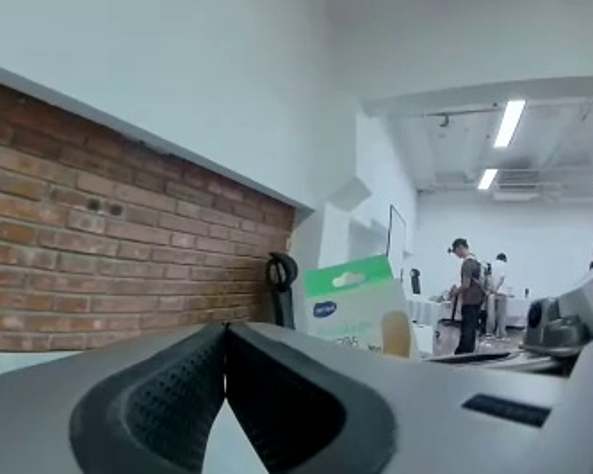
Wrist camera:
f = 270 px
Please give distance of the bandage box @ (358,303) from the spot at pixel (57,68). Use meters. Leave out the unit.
0.693
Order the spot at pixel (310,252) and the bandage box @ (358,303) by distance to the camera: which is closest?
bandage box @ (358,303)
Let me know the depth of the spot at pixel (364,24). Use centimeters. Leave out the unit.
156.2
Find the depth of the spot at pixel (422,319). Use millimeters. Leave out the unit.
3544
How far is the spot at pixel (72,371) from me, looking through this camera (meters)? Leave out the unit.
0.060
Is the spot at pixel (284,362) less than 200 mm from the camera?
Yes
